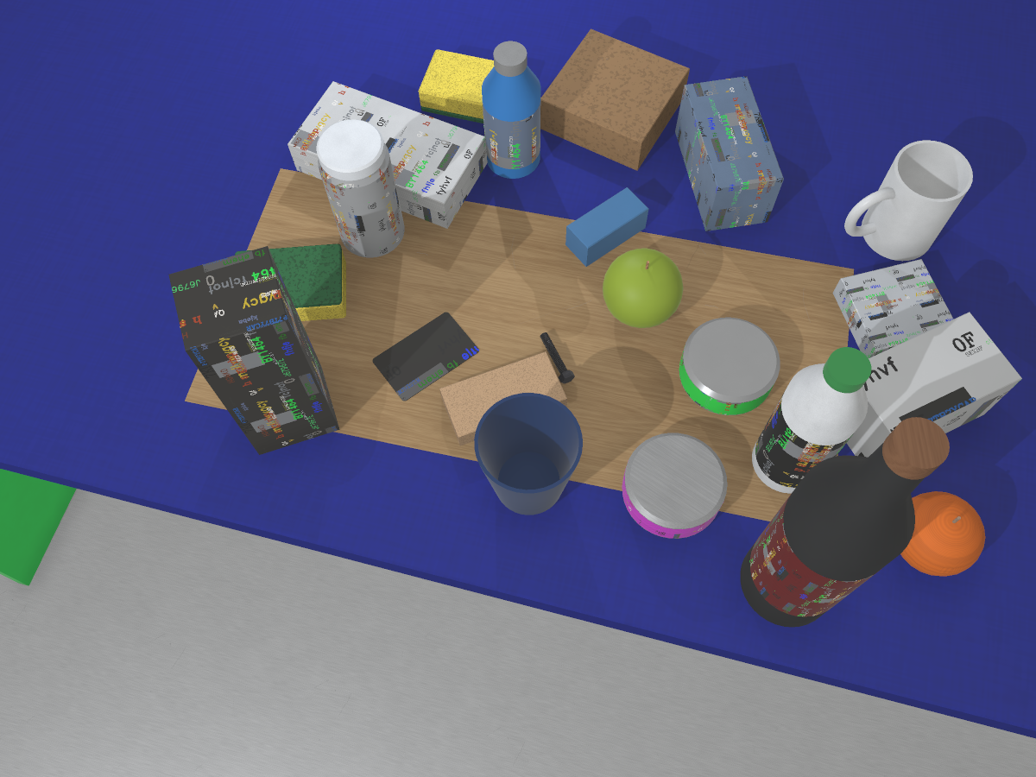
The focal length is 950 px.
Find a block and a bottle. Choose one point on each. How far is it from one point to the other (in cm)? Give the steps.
Block: at (606, 226), depth ≈ 89.6 cm
Bottle: at (512, 113), depth ≈ 87.7 cm
Offset across the image ≈ 13.5 cm
Depth offset = 89.6 − 87.7 = 1.9 cm
Straight-line distance = √(offset across the image² + depth offset²) = √(13.5² + 1.9²) = 13.6 cm
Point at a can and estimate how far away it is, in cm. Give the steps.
Pixel: (729, 366)
Opposite edges: (706, 409), (750, 323)
Apparent size = √((750 − 706)² + (409 − 323)²) = 97 px
Actual size ≈ 8.8 cm
Distance = focal length × actual size / apparent size = 950 × 8.8 / 97 = 86.2 cm
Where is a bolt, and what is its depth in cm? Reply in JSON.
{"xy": [557, 360], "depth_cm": 86.2}
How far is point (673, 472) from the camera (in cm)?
78.7
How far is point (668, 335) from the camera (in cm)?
88.2
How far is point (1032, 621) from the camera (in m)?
0.77
